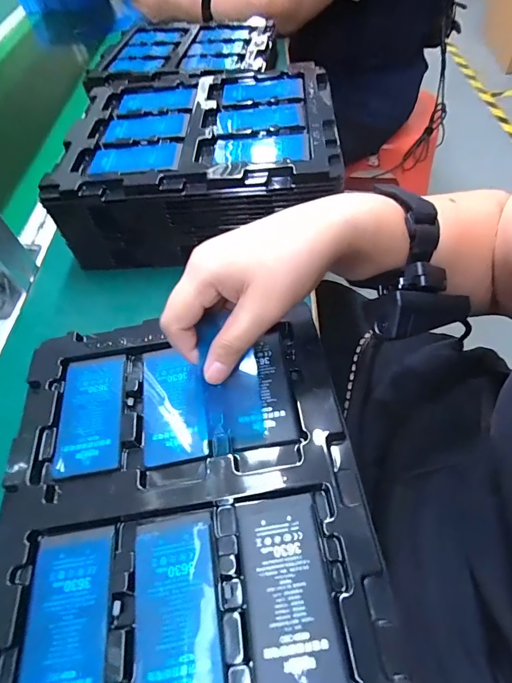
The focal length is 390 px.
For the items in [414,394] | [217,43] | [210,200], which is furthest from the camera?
[217,43]

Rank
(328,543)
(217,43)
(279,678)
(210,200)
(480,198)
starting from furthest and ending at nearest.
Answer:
(217,43)
(210,200)
(480,198)
(328,543)
(279,678)

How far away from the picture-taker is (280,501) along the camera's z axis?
0.740ft

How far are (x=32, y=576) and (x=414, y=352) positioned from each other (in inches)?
14.93

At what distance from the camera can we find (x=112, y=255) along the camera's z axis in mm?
405

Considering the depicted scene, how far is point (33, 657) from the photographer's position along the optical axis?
0.196m

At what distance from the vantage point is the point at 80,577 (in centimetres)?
21.3

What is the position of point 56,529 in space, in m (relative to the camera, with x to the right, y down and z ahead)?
(-0.118, 0.111, 0.228)

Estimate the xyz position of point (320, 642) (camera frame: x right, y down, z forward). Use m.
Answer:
(0.032, 0.147, 0.188)

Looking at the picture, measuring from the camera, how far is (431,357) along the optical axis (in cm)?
41.4

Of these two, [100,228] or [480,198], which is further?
[100,228]

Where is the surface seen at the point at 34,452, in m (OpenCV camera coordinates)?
(-0.147, 0.074, 0.255)

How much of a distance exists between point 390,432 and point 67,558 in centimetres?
30.9

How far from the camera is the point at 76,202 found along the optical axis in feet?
1.163

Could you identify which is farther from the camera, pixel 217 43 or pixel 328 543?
pixel 217 43

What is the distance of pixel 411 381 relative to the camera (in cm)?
41.5

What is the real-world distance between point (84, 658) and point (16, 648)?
3.8 centimetres

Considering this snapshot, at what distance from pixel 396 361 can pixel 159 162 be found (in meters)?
0.316

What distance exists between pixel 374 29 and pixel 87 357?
3.346ft

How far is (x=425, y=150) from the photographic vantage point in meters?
0.972

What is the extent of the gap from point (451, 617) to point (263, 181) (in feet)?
1.159

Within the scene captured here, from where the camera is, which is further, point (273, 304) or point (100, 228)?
point (100, 228)

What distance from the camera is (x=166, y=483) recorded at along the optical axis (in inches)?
9.37
